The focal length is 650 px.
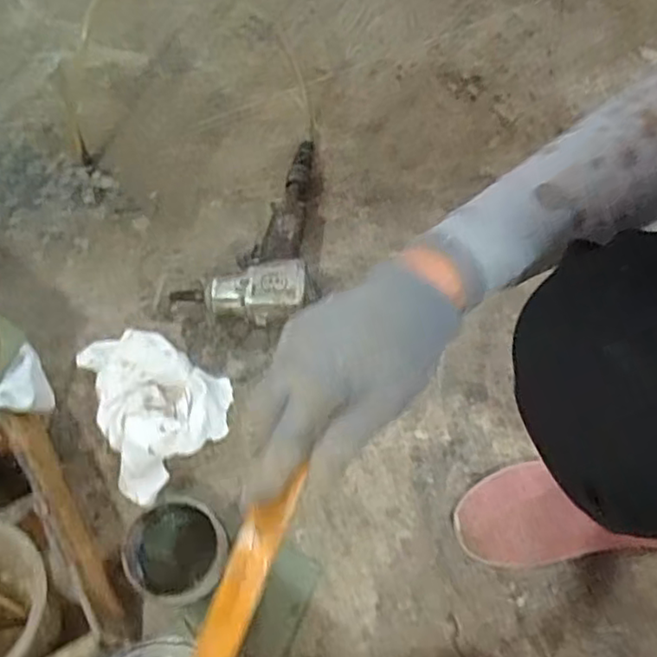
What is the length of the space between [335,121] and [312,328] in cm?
58.6

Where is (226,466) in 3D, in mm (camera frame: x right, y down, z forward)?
(-100, 135, 641)

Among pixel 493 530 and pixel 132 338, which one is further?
pixel 132 338

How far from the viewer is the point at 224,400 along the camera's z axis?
2.171ft

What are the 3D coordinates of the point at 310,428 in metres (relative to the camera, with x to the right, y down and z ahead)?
(-0.009, 0.050, 0.324)

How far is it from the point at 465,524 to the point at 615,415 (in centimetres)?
29.9

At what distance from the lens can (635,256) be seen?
0.320 metres

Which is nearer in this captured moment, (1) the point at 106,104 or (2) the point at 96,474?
(2) the point at 96,474

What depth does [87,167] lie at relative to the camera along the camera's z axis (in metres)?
0.804

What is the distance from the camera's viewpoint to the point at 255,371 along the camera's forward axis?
681mm

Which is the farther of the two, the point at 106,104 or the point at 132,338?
the point at 106,104

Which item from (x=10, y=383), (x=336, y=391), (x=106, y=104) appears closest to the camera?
(x=336, y=391)

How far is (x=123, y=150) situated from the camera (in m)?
0.821

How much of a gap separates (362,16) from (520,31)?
245 mm

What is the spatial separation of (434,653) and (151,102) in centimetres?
73.4

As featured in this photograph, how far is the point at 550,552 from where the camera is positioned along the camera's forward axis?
1.856 ft

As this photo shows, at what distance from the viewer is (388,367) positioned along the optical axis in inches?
12.84

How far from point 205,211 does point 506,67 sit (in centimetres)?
49.9

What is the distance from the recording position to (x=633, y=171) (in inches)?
14.42

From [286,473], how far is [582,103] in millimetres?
789

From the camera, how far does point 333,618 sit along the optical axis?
0.578m

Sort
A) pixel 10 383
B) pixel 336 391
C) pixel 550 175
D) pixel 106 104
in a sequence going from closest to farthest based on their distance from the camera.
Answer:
pixel 336 391 → pixel 550 175 → pixel 10 383 → pixel 106 104

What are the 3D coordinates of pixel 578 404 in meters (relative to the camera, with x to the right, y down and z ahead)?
(0.127, 0.039, 0.324)
